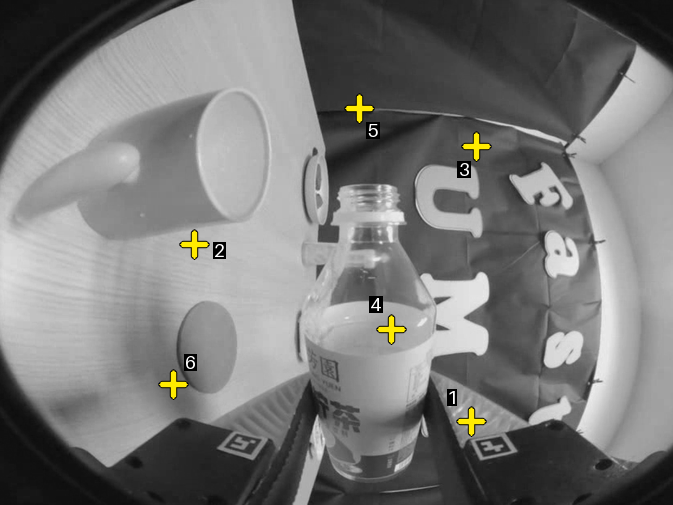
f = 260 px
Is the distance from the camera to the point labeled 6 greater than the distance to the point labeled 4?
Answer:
Yes
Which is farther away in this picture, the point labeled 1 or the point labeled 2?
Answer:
The point labeled 2
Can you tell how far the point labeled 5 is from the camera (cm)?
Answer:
93 cm
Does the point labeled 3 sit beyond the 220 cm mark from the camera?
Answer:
No
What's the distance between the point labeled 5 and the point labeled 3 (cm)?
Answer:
53 cm
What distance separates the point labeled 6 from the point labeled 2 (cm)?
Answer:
16 cm
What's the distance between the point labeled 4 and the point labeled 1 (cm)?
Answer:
6 cm
